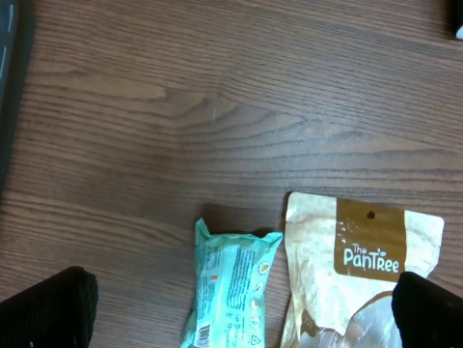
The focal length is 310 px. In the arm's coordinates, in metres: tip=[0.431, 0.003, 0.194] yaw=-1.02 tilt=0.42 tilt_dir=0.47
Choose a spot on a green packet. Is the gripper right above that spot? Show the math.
Green packet: pixel (233, 256)
Going straight down, the gripper lands at: (233, 202)
Error right in the picture ≈ 0.000 m
Error up in the picture ≈ -0.042 m
Picture right, in the arm's axes = (cos(yaw), sin(yaw)) = (cos(-1.02), sin(-1.02)) = (0.523, -0.852)
Picture up, in the arm's axes = (-sin(yaw), cos(yaw)) = (0.852, 0.523)
Move = error right * picture right + error up * picture up = 0.000 * (0.523, -0.852) + (-0.042) * (0.852, 0.523) = (-0.036, -0.022) m
New position = tip + move = (0.431, 0.003) + (-0.036, -0.022) = (0.395, -0.019) m
Length of the move = sqrt((-0.036)^2 + (-0.022)^2) = 0.042 m
Lined up (within 0.02 m)? 0.042 >= 0.02, so no
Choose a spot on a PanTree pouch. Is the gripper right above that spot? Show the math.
PanTree pouch: pixel (355, 242)
Going straight down, the gripper lands at: (233, 202)
Error right in the picture ≈ 0.106 m
Error up in the picture ≈ -0.031 m
Picture right, in the arm's axes = (cos(yaw), sin(yaw)) = (cos(-1.02), sin(-1.02)) = (0.523, -0.852)
Picture up, in the arm's axes = (-sin(yaw), cos(yaw)) = (0.852, 0.523)
Move = error right * picture right + error up * picture up = 0.106 * (0.523, -0.852) + (-0.031) * (0.852, 0.523) = (0.029, -0.107) m
New position = tip + move = (0.431, 0.003) + (0.029, -0.107) = (0.460, -0.104) m
Length of the move = sqrt(0.029^2 + (-0.107)^2) = 0.111 m
Lined up (within 0.02 m)? 0.111 >= 0.02, so no
